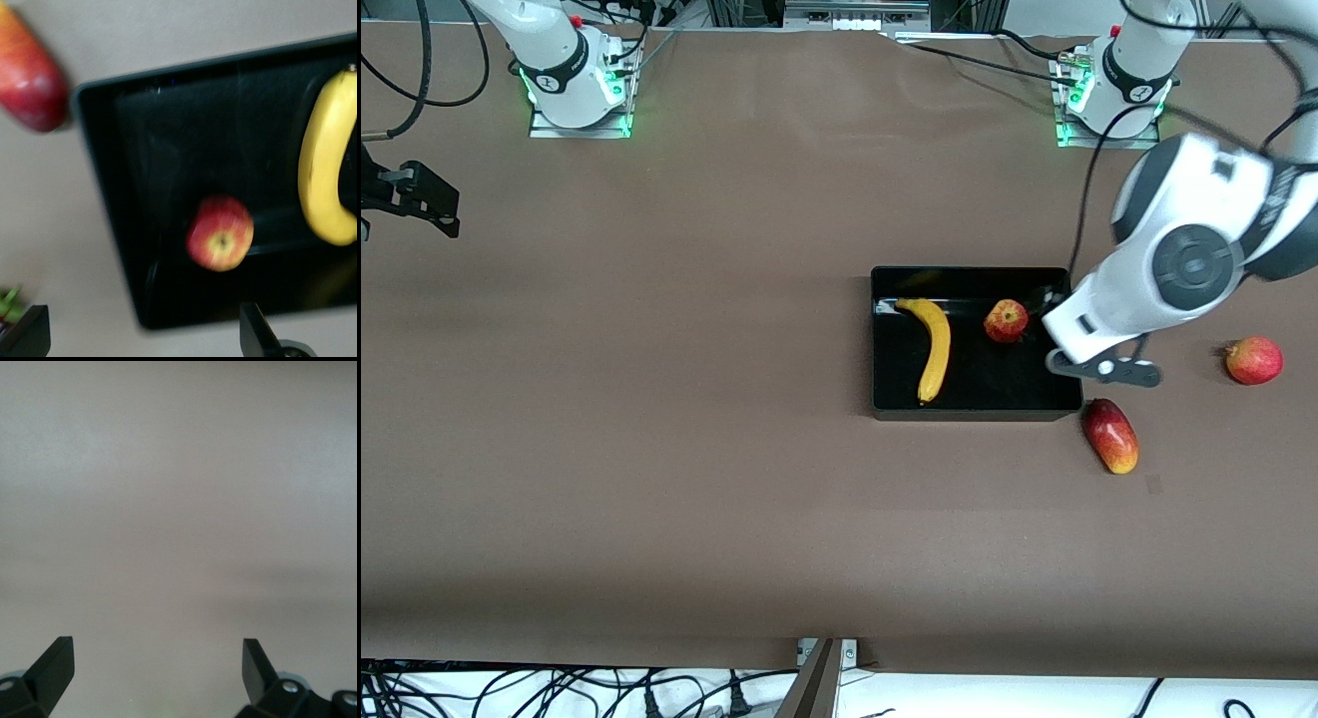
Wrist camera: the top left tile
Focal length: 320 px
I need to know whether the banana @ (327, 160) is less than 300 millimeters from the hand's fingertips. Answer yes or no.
Yes.
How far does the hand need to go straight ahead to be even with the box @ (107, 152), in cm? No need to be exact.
It's 13 centimeters.
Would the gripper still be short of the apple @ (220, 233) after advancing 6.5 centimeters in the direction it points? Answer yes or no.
Yes.
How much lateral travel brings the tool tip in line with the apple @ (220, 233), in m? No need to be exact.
Roughly 0.06 meters to the right.
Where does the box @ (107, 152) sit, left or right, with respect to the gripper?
That's left.
